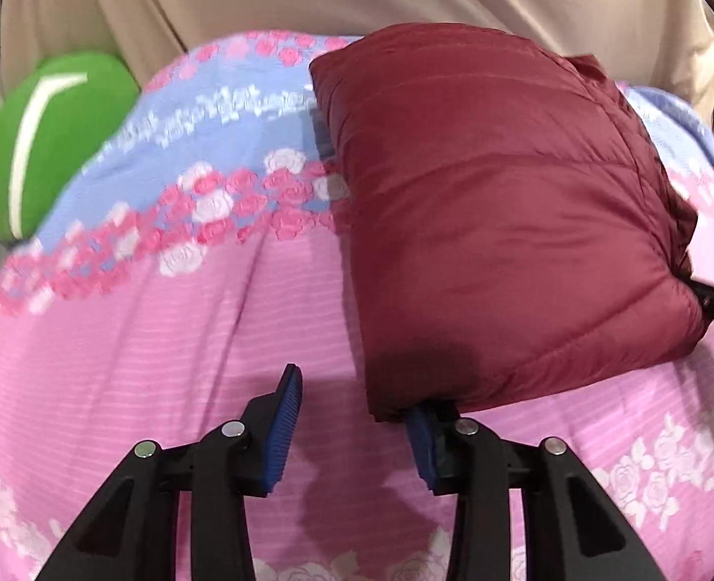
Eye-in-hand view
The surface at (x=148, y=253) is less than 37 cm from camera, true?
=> Yes.
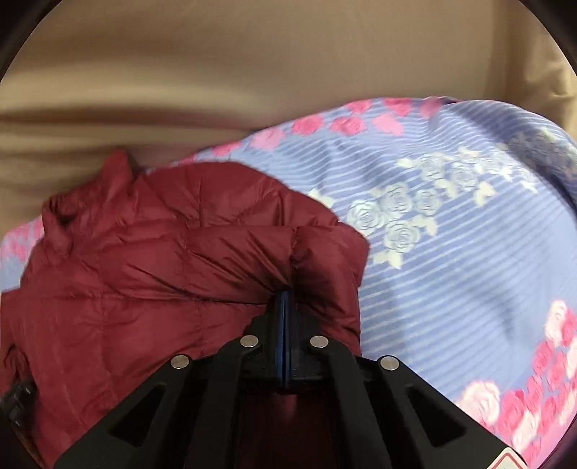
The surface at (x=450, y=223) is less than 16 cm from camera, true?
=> Yes.
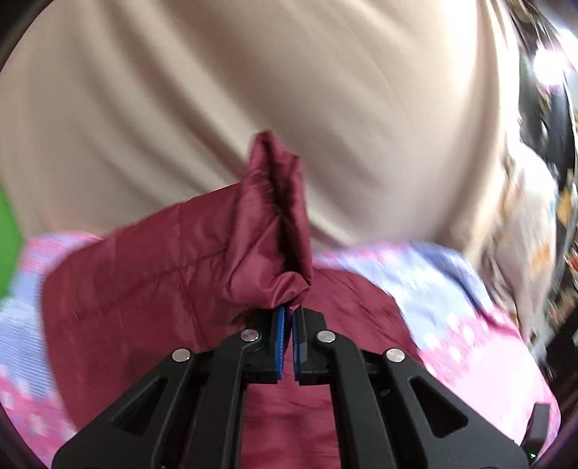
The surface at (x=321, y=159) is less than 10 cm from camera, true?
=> No.
